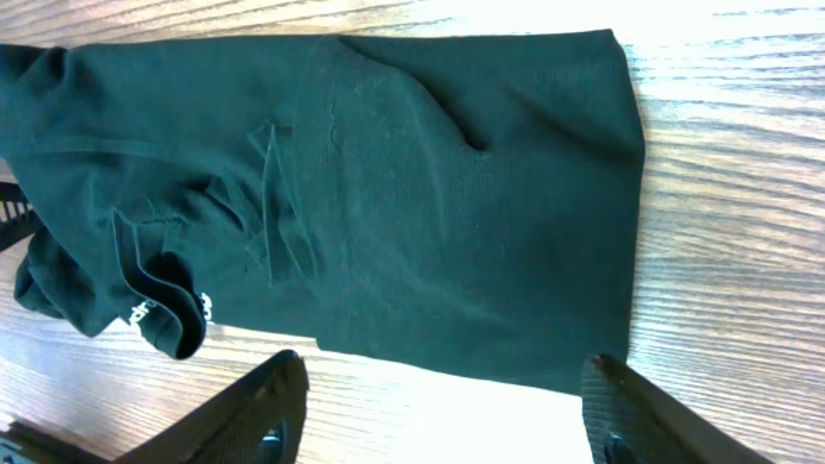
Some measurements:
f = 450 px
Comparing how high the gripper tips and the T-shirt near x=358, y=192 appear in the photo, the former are lower.
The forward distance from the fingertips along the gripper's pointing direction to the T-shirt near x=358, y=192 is 132 millimeters.
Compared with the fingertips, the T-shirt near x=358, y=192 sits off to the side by 42 millimeters left.
